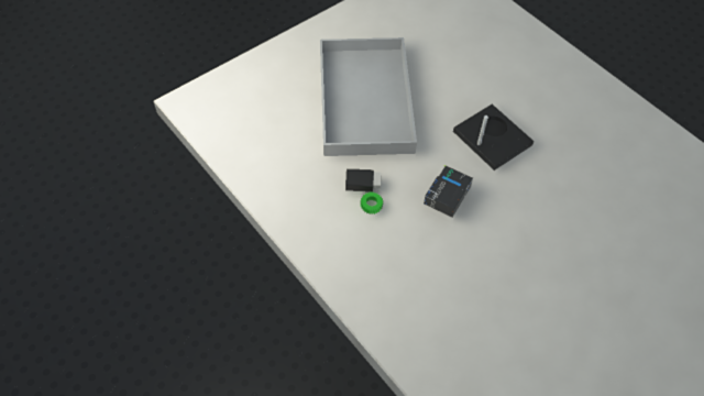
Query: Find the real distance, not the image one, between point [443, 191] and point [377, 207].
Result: Approximately 9 cm
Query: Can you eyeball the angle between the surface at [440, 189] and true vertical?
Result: Approximately 90°
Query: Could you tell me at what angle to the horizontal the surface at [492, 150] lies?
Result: Approximately 0°
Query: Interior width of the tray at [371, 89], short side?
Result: Approximately 12 cm
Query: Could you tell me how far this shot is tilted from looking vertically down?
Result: Approximately 34°
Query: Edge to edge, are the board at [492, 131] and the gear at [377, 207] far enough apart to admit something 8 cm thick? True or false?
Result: True
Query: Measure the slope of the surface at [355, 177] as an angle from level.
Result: Approximately 0°
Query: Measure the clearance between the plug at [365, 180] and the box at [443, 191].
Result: Approximately 6 cm
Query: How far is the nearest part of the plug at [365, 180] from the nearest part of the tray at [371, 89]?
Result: Approximately 3 cm
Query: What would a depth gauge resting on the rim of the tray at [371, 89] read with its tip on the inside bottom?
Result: Approximately 2 cm
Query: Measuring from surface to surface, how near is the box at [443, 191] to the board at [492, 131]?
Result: Approximately 4 cm
